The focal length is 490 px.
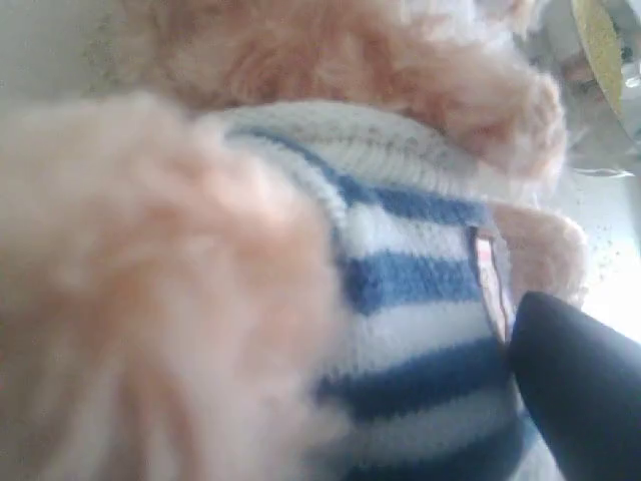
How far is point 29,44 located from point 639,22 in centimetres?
37.9

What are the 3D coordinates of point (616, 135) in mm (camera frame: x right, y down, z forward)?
(162, -45, 271)

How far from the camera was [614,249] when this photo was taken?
384mm

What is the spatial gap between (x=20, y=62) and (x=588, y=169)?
0.30m

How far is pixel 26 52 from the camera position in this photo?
0.15m

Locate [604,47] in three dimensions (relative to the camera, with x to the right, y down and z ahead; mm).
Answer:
(196, -117, 341)

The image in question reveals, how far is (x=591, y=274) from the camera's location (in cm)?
34.8

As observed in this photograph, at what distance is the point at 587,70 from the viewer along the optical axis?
26.5cm

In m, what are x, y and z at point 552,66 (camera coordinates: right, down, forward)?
(0.132, -0.086, 0.282)

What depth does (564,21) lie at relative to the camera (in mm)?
281

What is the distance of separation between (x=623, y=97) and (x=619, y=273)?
5.13 inches

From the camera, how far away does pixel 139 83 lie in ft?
0.53

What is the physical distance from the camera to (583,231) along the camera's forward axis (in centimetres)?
35.8

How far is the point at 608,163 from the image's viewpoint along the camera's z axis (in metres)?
0.29

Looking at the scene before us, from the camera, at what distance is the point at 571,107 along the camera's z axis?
0.905ft
